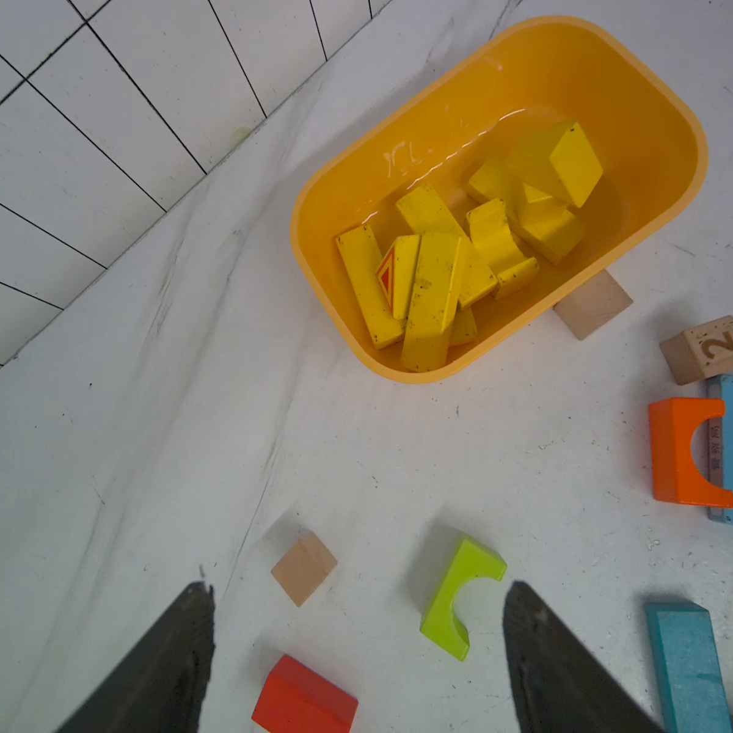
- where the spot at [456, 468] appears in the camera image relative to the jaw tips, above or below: above
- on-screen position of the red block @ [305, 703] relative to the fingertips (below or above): below
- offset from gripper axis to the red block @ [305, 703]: left 1in, down 8in
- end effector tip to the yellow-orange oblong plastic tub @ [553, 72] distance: 14in
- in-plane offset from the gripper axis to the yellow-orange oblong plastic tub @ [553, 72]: right 6in, up 5in
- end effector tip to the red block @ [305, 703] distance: 9in
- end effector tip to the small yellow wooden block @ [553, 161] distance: 10in
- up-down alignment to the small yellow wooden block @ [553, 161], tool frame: up 3in
